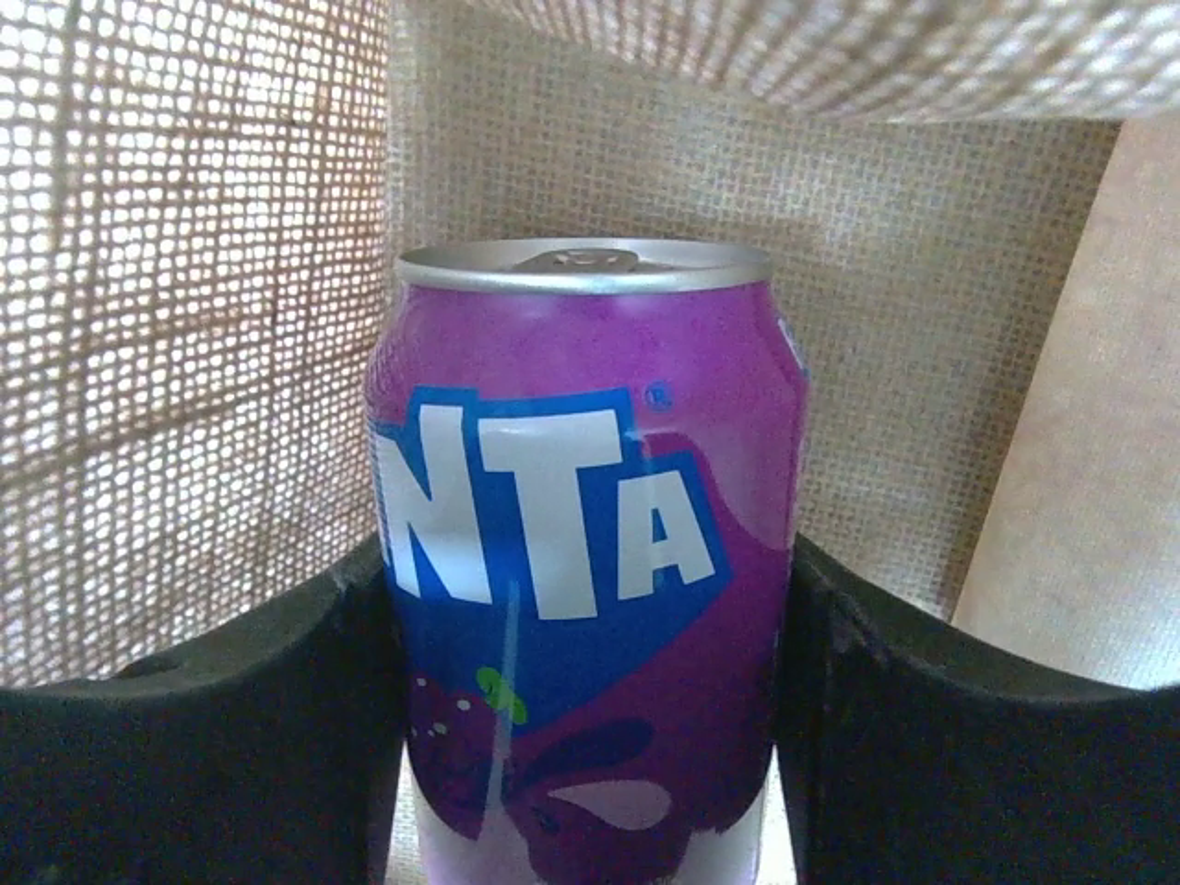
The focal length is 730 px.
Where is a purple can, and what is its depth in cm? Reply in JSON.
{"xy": [587, 404], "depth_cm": 7.9}
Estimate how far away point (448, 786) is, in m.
0.099
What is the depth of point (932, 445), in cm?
13.8
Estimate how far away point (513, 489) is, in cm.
8.2
